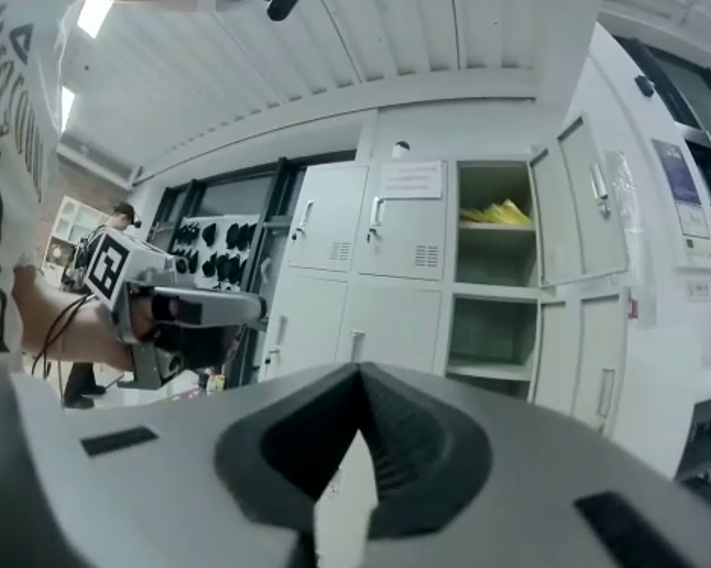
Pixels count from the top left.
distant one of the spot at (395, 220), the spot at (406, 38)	the spot at (406, 38)
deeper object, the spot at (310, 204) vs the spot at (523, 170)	the spot at (310, 204)
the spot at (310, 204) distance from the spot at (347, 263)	30.5 cm
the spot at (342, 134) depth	157.4 cm
